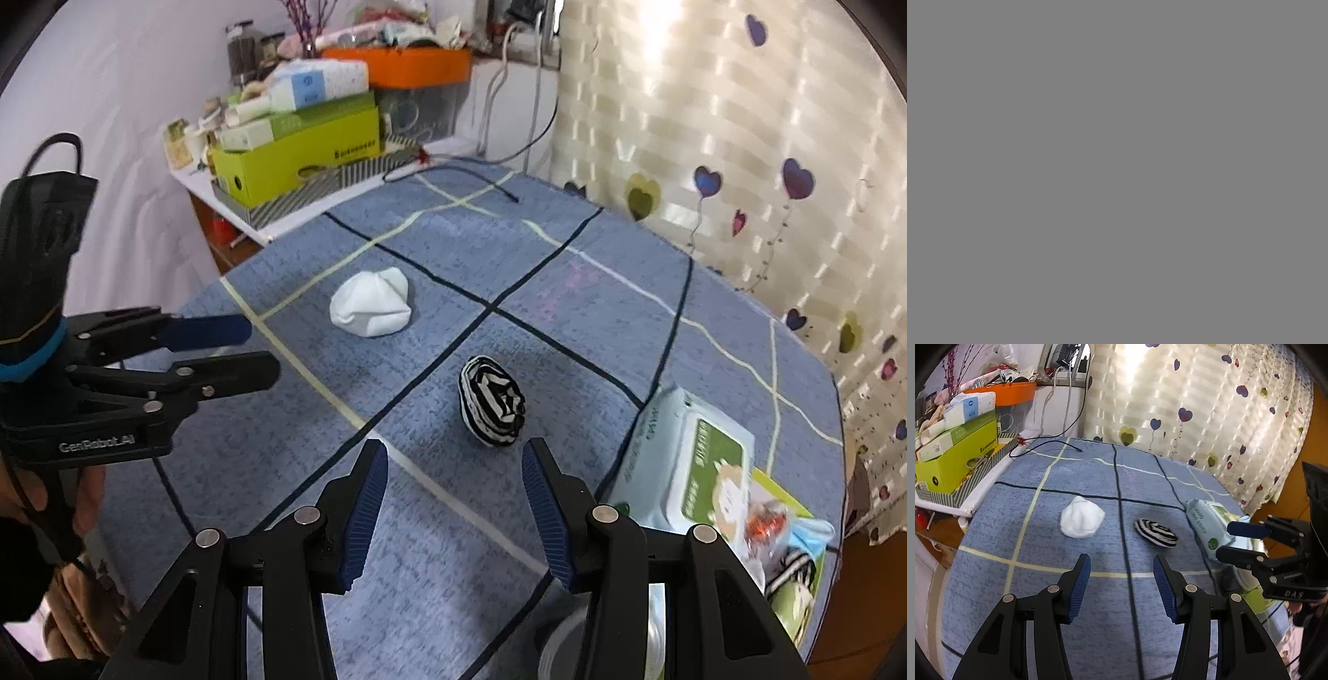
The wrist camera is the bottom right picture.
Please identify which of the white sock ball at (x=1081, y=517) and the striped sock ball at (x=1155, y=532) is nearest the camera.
The white sock ball is the nearer one.
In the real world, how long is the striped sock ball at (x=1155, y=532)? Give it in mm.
Best guess, 80 mm.
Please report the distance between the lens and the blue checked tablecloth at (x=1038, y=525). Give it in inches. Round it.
It's about 9 in away.
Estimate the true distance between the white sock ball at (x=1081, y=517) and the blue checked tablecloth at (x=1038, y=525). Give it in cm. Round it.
I get 8 cm.
